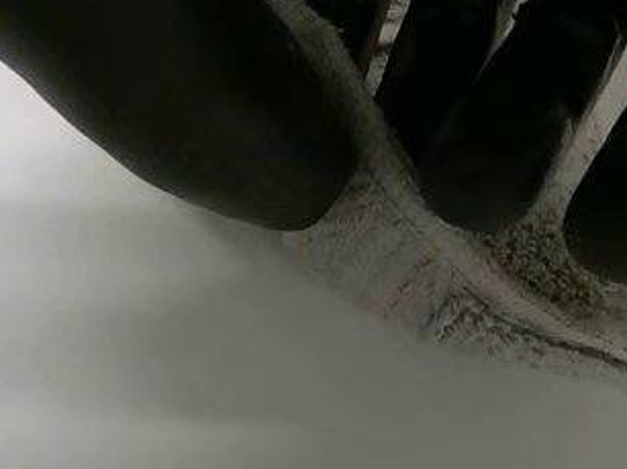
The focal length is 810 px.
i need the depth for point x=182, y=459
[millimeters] The depth is 133 mm.
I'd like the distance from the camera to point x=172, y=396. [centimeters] Somewhere near 13.9 cm.
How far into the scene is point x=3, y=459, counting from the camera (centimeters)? Depth: 12.7 cm.
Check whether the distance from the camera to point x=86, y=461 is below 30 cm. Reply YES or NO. YES
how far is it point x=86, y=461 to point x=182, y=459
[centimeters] 1.5 cm
